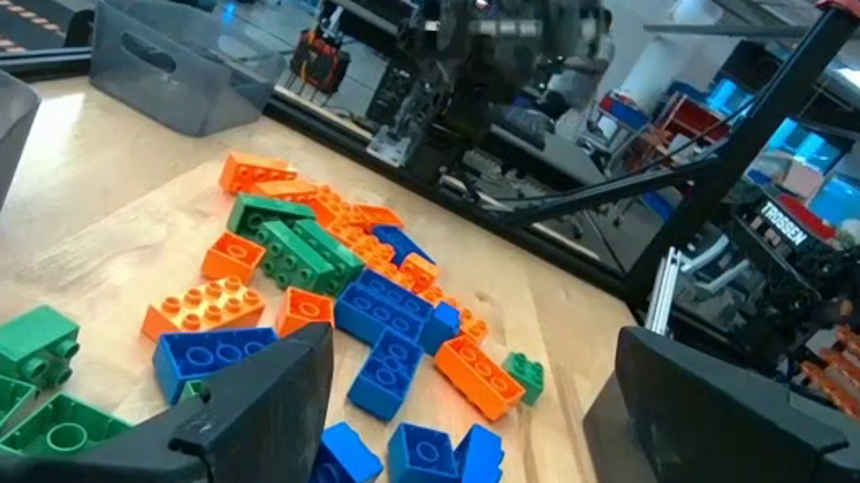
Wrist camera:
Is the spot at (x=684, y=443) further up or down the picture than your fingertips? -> down
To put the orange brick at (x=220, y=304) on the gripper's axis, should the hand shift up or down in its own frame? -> down
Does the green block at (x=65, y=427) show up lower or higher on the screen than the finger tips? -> lower
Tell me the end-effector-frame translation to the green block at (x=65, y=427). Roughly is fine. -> left: 15 cm; down: 8 cm; forward: 7 cm
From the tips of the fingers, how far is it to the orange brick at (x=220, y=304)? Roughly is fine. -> approximately 25 cm
